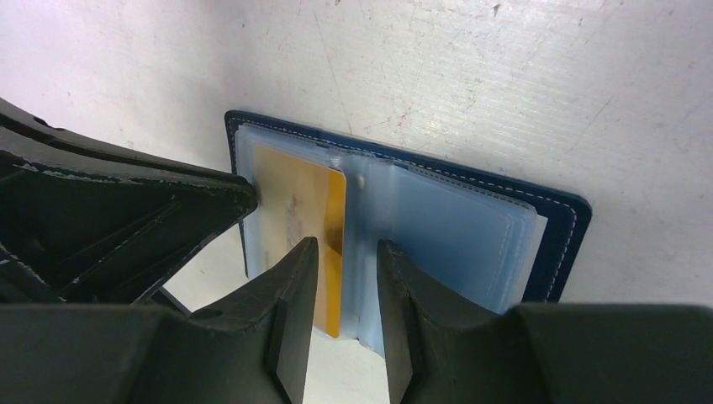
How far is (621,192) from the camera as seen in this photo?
0.100m

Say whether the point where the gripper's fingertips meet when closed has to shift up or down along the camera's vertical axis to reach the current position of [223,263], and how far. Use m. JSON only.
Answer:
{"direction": "down", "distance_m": 0.024}

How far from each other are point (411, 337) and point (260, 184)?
12.9 cm

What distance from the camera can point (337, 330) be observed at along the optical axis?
0.584 feet

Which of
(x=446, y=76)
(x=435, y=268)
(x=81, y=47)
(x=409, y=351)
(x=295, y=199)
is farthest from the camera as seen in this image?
(x=81, y=47)

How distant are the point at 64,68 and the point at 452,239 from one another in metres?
0.321

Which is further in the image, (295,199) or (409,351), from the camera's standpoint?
(295,199)

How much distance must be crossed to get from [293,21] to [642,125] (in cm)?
12.1

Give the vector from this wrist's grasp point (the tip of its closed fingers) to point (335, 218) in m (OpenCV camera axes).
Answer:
(-0.005, -0.011, 0.005)

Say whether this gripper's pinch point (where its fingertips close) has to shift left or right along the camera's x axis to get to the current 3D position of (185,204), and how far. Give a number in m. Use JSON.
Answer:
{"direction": "left", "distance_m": 0.066}

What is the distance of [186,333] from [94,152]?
0.124 metres

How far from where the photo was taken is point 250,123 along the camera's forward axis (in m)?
0.176

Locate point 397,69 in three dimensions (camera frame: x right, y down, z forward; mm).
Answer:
(15, -45, 125)

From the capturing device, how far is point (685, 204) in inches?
3.67

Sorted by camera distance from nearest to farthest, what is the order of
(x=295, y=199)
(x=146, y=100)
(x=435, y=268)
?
1. (x=435, y=268)
2. (x=295, y=199)
3. (x=146, y=100)

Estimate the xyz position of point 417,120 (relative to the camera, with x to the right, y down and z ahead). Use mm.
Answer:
(22, -28, 127)

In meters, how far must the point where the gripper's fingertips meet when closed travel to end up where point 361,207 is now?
0.017

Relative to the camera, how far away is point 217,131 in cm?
19.7

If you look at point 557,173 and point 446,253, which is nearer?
point 557,173

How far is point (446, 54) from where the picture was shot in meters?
0.114

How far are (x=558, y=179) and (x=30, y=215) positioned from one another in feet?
0.543

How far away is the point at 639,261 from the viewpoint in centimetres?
10.4

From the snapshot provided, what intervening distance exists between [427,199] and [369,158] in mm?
28

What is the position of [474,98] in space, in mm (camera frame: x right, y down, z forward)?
(38, -32, 114)

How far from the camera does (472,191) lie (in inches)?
4.86

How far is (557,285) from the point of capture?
0.119 metres

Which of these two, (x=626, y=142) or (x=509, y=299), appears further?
(x=509, y=299)
